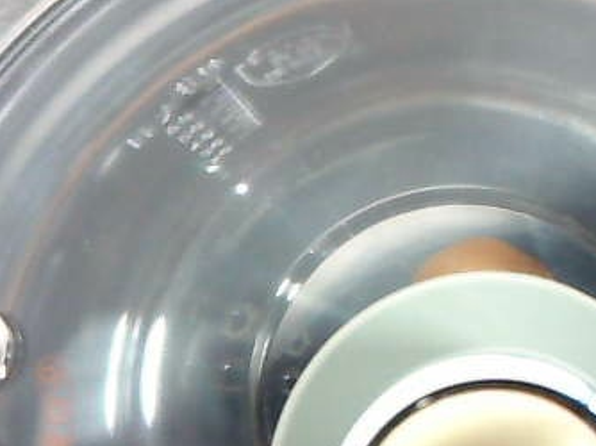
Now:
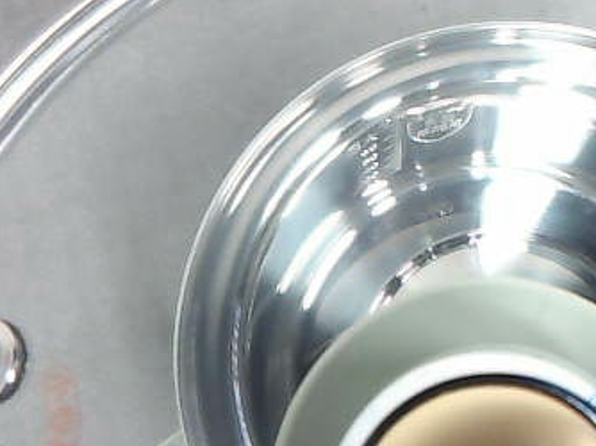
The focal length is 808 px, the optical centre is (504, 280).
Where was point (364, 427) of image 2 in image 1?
moved
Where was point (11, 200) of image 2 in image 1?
out of view
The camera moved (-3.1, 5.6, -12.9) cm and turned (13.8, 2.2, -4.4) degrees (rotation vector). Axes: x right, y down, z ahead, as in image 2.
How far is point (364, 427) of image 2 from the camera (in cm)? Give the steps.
Same point in image 1: it moved, so can't triangulate
Depth ≈ 10.4 cm
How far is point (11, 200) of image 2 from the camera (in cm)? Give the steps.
Same point in image 1: out of view, so can't triangulate
Depth ≈ 42.3 cm
